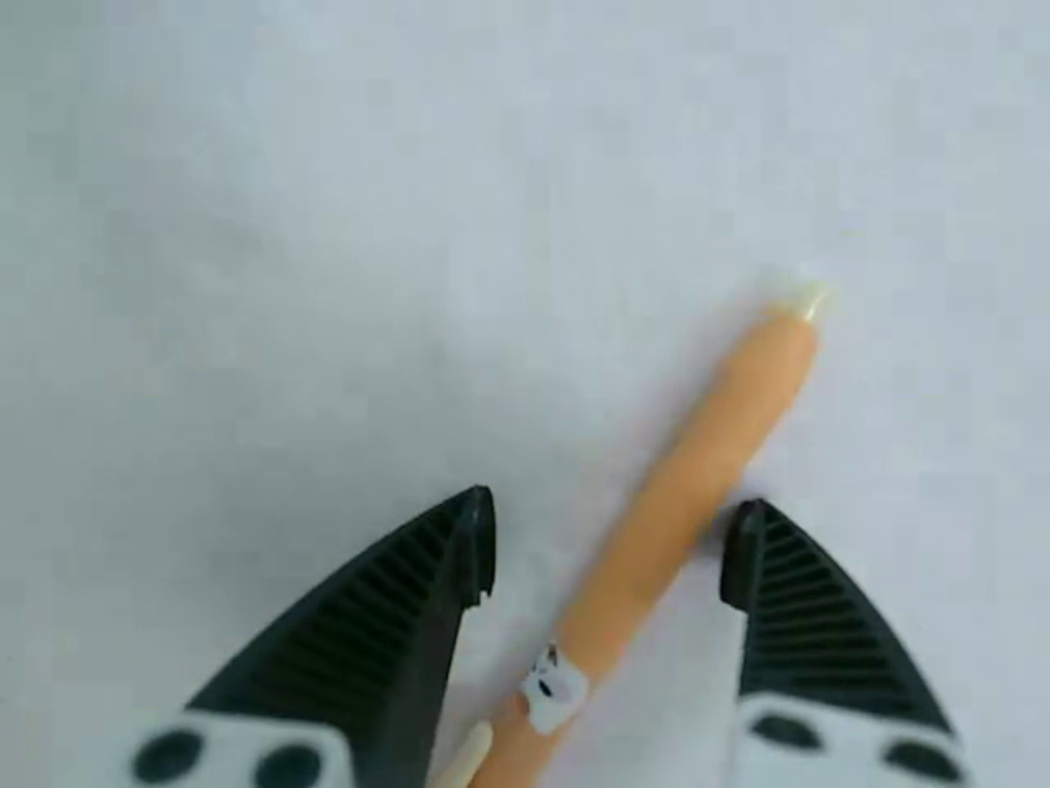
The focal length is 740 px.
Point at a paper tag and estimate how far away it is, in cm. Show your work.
Location: (555, 685)
Endpoints: (530, 671), (572, 715)
Span in the image = √((572 - 530)² + (715 - 671)²) = 61 px
Physical span ≈ 1.1 cm
Depth = focal length · physical span / span in the image = 740 · 1.1 / 61 = 13.3 cm
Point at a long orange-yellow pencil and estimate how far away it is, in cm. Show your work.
Location: (757, 384)
Endpoints: (617, 527), (678, 568)
Span in the image = √((678 - 617)² + (568 - 527)²) = 73 px
Physical span ≈ 1.3 cm
Depth = focal length · physical span / span in the image = 740 · 1.3 / 73 = 13.2 cm
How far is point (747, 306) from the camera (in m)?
0.127
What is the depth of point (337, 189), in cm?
12.2
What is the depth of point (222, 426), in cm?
13.3
